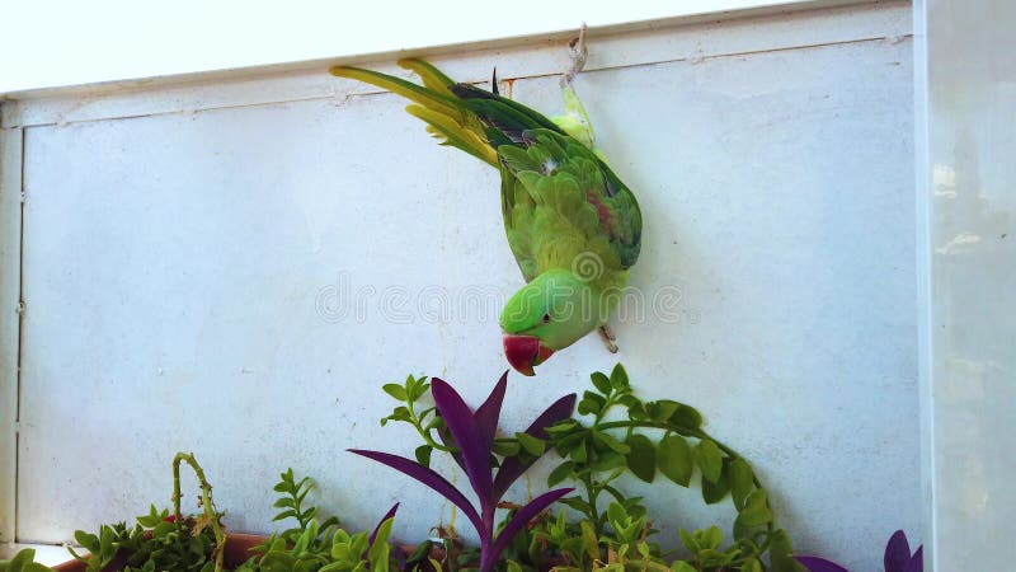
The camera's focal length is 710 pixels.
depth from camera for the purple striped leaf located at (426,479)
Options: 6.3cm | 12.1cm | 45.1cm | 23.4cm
45.1cm

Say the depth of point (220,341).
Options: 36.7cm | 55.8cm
55.8cm

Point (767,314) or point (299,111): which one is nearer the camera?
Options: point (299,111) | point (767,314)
point (767,314)

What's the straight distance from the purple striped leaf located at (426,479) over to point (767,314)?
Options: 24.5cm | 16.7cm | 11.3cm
24.5cm

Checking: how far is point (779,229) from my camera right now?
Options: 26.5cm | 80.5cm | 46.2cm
46.2cm

